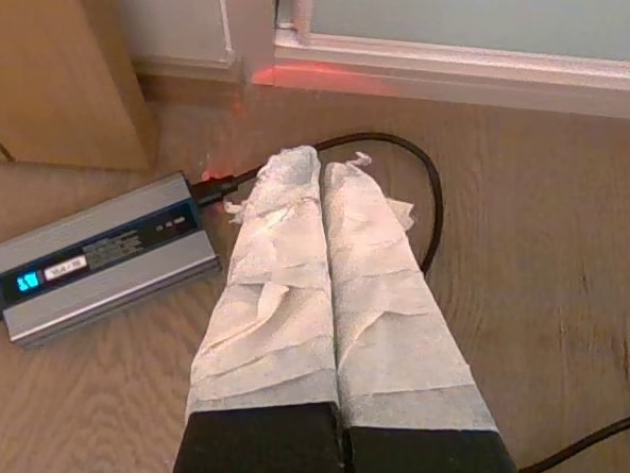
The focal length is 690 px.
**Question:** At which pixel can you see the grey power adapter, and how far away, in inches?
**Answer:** <104, 257>, 27.1 in

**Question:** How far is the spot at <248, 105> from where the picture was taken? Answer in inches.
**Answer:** In camera coordinates, the spot at <248, 105> has a depth of 31.8 in.

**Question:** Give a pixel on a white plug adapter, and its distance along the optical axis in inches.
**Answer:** I can't spot any white plug adapter.

